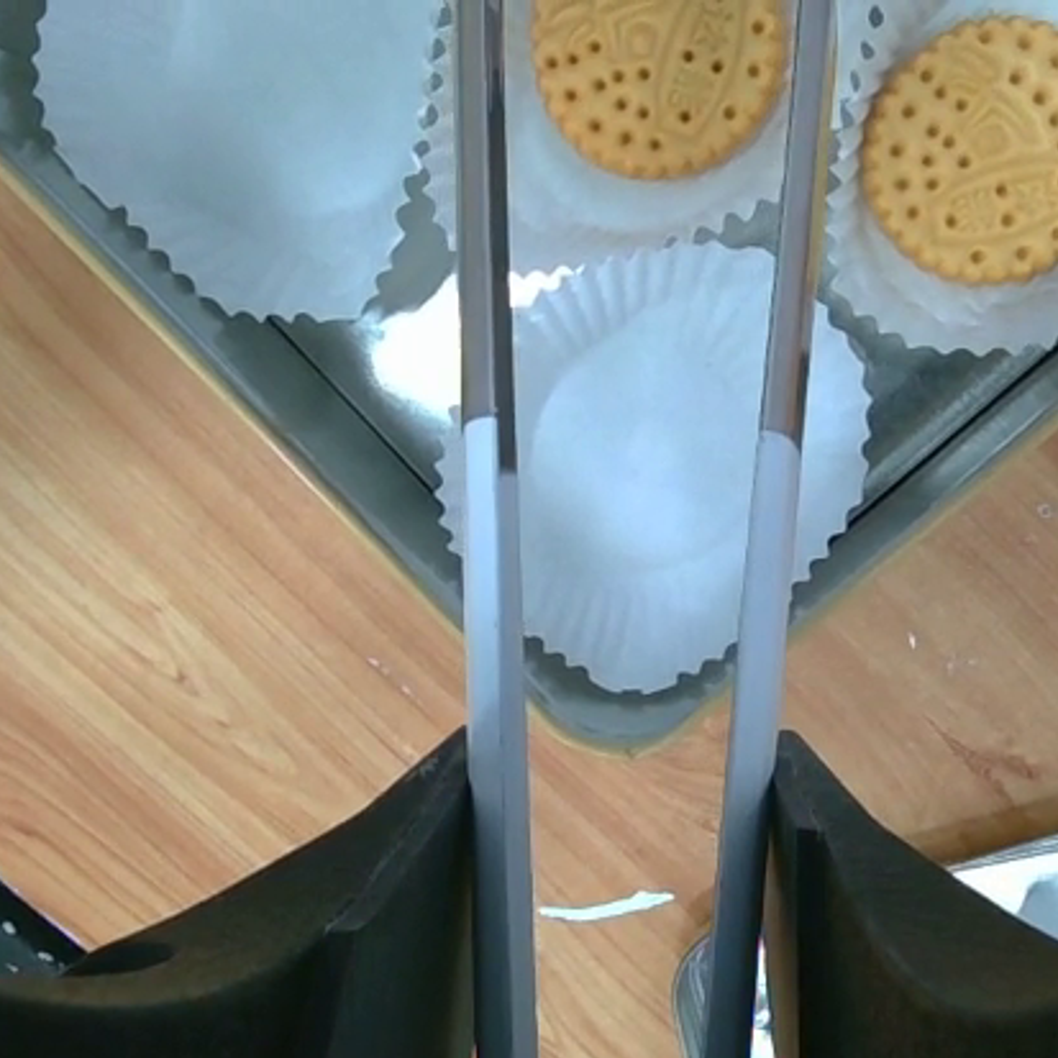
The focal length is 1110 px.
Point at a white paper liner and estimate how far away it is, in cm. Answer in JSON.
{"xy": [234, 126], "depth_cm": 22.0}
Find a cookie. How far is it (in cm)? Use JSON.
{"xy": [997, 113], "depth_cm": 20.6}
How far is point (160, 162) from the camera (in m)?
0.21
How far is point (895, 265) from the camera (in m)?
0.22
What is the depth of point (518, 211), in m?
0.22
